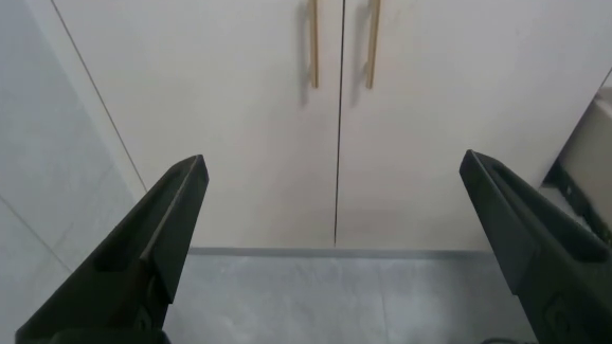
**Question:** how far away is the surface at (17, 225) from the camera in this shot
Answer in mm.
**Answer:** Approximately 450 millimeters.

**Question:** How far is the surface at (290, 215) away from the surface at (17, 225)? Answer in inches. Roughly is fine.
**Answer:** Approximately 18 inches.

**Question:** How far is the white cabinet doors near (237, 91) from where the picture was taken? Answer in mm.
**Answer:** Approximately 543 millimeters.

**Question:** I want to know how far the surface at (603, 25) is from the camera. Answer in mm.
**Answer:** Approximately 453 millimeters.

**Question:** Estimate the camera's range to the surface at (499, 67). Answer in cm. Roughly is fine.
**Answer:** Approximately 50 centimeters.

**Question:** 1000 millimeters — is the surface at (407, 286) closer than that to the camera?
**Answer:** Yep.

